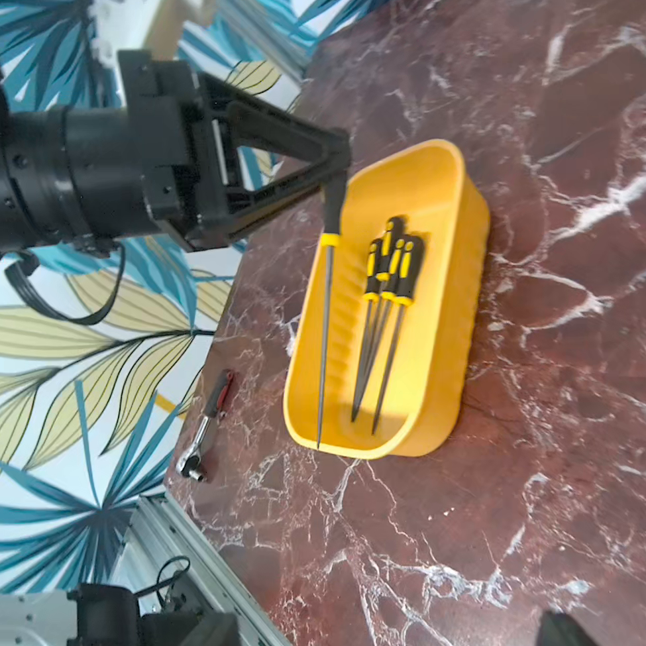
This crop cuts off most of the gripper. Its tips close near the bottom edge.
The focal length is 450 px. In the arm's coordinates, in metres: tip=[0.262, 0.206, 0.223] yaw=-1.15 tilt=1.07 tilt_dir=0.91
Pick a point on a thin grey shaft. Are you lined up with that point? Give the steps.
Thin grey shaft: at (403, 305)
Where the gripper would land if it went straight down: (644, 614)
Gap right in the image ≈ -0.152 m
Gap up in the image ≈ 0.241 m
Image right, in the arm's axes = (cos(yaw), sin(yaw)) = (cos(-1.15), sin(-1.15)) = (0.408, -0.913)
Image up, in the arm's axes = (-sin(yaw), cos(yaw)) = (0.913, 0.408)
Move = gap right × image right + gap up × image up = -0.152 × (0.408, -0.913) + 0.241 × (0.913, 0.408) = (0.158, 0.237) m
Target = tip + move = (0.262, 0.206) + (0.158, 0.237) = (0.420, 0.443) m
Distance to move = √(0.158² + 0.237²) = 0.285 m
Lined up (within 0.02 m)? 0.285 ≥ 0.02, so no
